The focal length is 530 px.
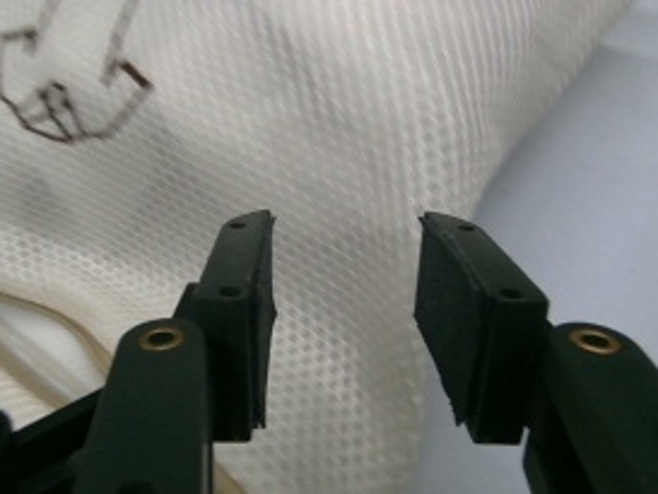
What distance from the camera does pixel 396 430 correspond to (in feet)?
0.375

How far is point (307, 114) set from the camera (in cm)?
14.2

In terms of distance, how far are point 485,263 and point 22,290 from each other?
0.486 feet

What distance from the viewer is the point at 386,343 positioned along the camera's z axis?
0.119m

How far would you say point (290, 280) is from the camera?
0.132m

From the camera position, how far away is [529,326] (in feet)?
0.241

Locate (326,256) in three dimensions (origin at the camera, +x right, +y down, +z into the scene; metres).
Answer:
(-0.001, 0.002, 0.129)

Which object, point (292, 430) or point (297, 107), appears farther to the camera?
point (297, 107)

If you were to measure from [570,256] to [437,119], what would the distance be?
79mm

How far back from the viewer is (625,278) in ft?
0.585

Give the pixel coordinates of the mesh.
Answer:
[333,102]

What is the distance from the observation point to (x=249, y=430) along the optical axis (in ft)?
0.256

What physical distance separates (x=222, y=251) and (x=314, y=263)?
4.5cm

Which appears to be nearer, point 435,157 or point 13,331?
point 435,157

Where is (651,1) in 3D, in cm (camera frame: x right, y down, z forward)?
(17.2, -13.1, 28.5)

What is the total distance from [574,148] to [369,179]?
0.120 metres

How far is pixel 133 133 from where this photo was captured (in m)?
0.153

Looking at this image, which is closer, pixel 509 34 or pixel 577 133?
pixel 509 34
